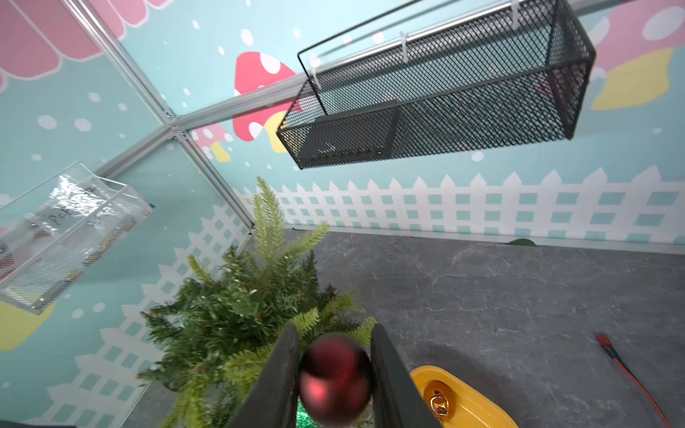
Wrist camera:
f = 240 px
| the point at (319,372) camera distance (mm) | 73 |
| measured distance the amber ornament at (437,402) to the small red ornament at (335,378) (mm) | 406 |
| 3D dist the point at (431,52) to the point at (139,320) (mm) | 929 |
